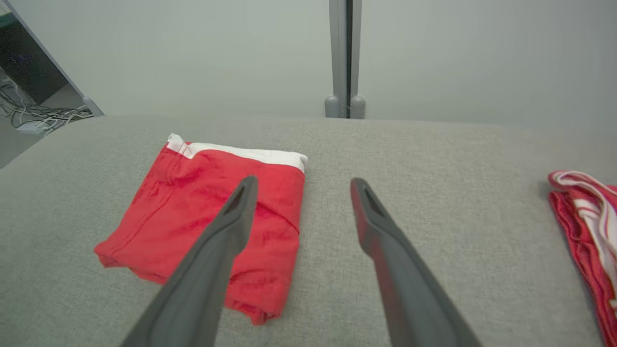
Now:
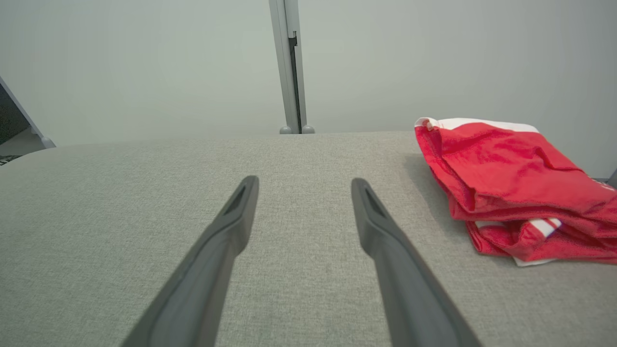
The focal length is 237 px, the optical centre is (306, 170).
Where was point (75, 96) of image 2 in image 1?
[108, 55]
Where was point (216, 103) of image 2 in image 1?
[254, 66]
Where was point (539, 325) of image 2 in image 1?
out of view
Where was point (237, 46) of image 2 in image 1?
out of view
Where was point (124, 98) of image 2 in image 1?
[156, 58]
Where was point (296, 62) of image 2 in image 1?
[352, 16]
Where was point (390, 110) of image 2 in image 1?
[466, 81]
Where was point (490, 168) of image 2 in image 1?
out of view
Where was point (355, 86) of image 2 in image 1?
[425, 48]
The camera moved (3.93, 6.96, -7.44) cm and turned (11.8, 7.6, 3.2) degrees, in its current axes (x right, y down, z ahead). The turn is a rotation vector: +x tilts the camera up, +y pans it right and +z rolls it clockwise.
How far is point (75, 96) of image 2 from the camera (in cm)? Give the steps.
In image 1: (108, 55)
Lens distortion: too large to triangulate
Estimated depth ≈ 76.2 cm
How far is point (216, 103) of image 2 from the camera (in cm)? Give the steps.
In image 1: (254, 66)
Lens distortion: small
Without the rotation = (254, 66) rotated by (-11.8, -7.6, -3.2) degrees = (220, 121)
Disparity in y = 121 - 103 = 18 px
Pixels from centre = 121 - 170 = -49 px
Depth = (focal length · move down - pixels from centre · move ahead) / disparity = (237 · 6.96 - (-49) · (-7.44)) / 18 = (1649.52 - 364.56) / 18 = 1284.96 / 18 = 71.4 cm
